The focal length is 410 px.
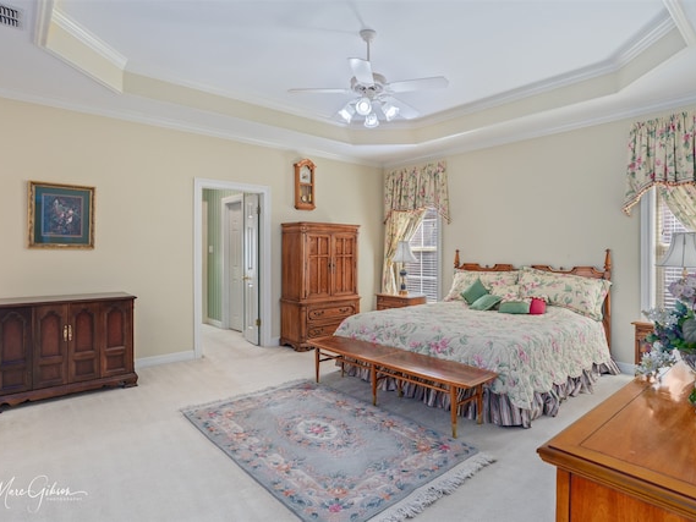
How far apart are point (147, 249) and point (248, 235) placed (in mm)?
1635

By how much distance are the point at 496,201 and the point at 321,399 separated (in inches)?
140

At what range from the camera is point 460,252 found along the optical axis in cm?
596

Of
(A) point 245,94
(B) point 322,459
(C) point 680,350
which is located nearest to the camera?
(C) point 680,350

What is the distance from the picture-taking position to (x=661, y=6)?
9.47 ft

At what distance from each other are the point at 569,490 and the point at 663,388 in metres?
0.84

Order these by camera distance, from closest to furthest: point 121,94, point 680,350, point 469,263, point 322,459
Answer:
1. point 680,350
2. point 322,459
3. point 121,94
4. point 469,263

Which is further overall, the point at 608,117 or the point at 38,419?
the point at 608,117

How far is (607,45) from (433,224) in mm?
3313

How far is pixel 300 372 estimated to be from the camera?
4535mm

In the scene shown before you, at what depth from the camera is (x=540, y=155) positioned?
5075mm

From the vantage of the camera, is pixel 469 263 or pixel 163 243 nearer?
pixel 163 243

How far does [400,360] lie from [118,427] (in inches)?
87.5

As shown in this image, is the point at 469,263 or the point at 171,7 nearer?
the point at 171,7

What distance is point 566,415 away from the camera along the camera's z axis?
3.30 m

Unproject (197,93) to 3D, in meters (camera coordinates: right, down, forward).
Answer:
(-1.61, -1.80, 4.46)

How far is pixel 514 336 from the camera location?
3.27 meters

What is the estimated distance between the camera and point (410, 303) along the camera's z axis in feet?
19.4

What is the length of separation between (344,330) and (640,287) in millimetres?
3145

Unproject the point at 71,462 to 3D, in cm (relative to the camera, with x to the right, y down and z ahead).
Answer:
(-174, 127, 263)

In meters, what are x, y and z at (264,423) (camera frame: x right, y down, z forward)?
(-0.63, 1.24, 3.16)

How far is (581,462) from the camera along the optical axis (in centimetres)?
104

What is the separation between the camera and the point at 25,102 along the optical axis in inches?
156
